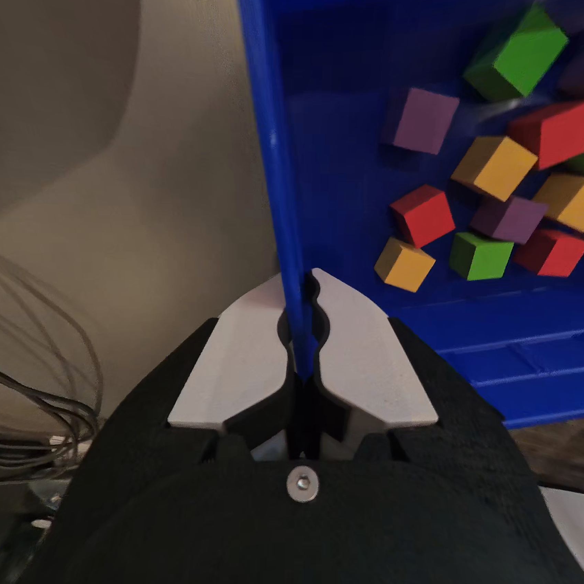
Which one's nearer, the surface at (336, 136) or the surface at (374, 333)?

the surface at (374, 333)

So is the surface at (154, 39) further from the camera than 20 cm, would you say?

no

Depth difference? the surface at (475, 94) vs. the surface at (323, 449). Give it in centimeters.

2.0 cm

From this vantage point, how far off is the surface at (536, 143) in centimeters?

13.4 cm

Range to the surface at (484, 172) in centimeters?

13.8 cm

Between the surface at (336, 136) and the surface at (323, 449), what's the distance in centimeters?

15.6 cm

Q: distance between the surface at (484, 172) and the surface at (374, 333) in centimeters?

11.6 cm

